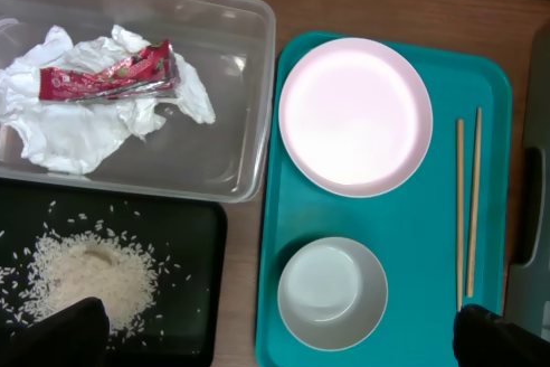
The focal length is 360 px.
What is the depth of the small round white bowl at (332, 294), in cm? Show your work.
True span ~ 12.3 cm
Opposite edges: (333, 237), (333, 350)
Span in the image = 350 - 237 = 113 px
Distance = focal length * true span / span in the image = 360 * 12.3 / 113 = 39.2 cm
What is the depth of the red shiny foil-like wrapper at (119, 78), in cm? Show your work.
True span ~ 13.3 cm
Opposite edges: (39, 98), (175, 66)
Span in the image = sqrt((175 - 39)**2 + (98 - 66)**2) = 140 px
Distance = focal length * true span / span in the image = 360 * 13.3 / 140 = 34.2 cm
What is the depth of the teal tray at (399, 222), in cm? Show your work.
True span ~ 30.3 cm
Opposite edges: (265, 207), (504, 220)
Span in the image = sqrt((504 - 265)**2 + (220 - 207)**2) = 239 px
Distance = focal length * true span / span in the image = 360 * 30.3 / 239 = 45.6 cm
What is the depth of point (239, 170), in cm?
42.1
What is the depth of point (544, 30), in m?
0.467
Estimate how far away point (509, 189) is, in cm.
47.5
